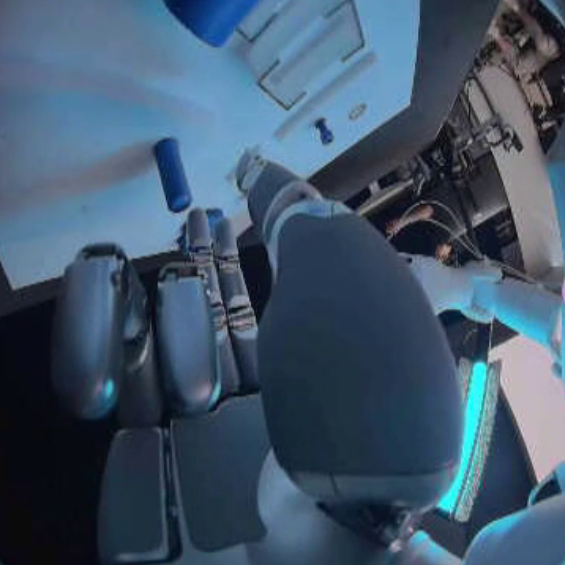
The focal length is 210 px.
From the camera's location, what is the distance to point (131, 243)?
0.710 ft

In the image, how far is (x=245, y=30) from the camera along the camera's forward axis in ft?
0.238

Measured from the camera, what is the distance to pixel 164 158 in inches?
4.39

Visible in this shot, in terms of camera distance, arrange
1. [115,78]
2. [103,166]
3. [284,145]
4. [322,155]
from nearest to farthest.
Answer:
[115,78] → [103,166] → [284,145] → [322,155]

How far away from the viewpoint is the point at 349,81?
0.145 metres

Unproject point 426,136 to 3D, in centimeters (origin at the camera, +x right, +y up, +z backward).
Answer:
(38.9, 30.6, -43.4)

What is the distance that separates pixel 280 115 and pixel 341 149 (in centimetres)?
16.1

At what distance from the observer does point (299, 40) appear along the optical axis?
0.086 metres

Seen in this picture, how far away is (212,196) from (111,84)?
16.7cm

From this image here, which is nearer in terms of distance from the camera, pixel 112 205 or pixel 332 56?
pixel 332 56

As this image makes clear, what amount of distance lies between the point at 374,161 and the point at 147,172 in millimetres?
478

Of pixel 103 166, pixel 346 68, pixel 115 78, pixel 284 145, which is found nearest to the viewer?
pixel 115 78

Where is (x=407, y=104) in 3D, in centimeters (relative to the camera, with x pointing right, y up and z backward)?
(18.9, 20.9, -23.9)

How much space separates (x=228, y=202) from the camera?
0.268m

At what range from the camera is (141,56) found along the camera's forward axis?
0.064m

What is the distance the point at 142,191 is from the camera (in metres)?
0.152

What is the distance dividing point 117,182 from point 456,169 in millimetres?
825

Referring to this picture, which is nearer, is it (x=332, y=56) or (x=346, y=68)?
(x=332, y=56)

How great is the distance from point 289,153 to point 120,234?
202mm

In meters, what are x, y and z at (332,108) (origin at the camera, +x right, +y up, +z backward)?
(0.049, 0.134, -0.174)

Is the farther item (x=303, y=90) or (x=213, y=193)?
(x=213, y=193)

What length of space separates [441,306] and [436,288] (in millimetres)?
36

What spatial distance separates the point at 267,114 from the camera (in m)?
0.154
